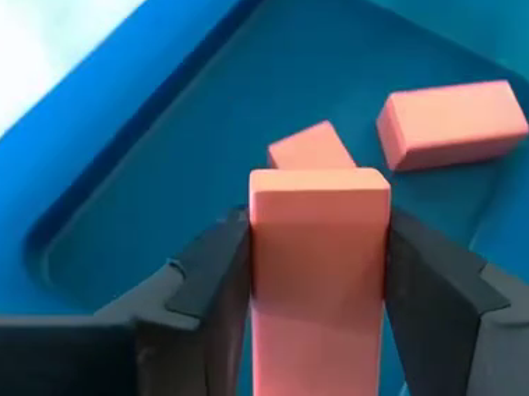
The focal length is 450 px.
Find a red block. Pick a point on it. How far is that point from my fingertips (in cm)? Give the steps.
Where the fingertips would meet: pixel (317, 229), depth ≈ 11.0 cm
Red block: pixel (454, 124), depth ≈ 20.8 cm
Ahead = object depth − fingertip depth = 20.8 − 11.0 = 9.8 cm
Right of the fingertips ≈ 7.2 cm
Down from the fingertips ≈ -3.1 cm
Total distance = √(ahead² + right² + down²) = √(9.8² + 7.2² + (-3.1)²) = 12.5 cm
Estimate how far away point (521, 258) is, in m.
0.169
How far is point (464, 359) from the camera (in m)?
0.062
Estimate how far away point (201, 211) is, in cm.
21.8
